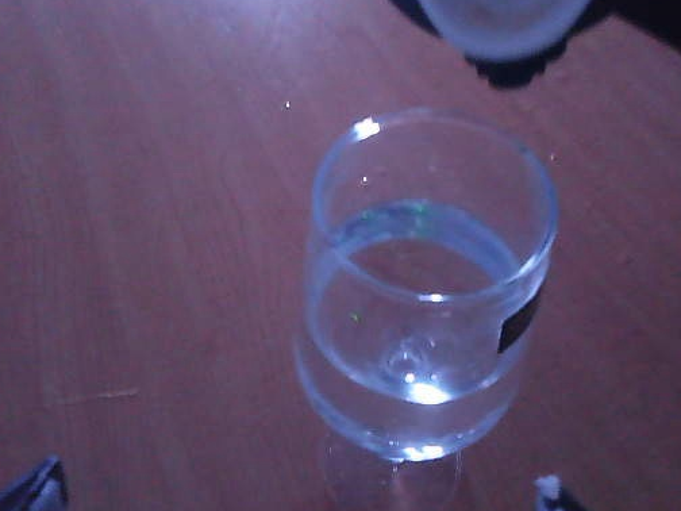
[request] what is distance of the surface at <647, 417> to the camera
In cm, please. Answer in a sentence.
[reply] The surface at <647, 417> sits about 33.5 centimeters away.
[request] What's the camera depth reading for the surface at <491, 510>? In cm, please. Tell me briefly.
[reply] Approximately 31.3 centimeters.
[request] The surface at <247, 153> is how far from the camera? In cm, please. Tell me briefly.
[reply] Depth: 45.5 centimeters.
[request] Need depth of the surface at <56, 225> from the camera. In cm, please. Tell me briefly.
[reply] 42.5 centimeters.
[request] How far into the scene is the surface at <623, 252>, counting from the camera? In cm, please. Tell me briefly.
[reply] Somewhere near 39.4 centimeters.
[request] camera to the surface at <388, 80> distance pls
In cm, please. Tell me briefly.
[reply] Close to 49.2 centimeters.
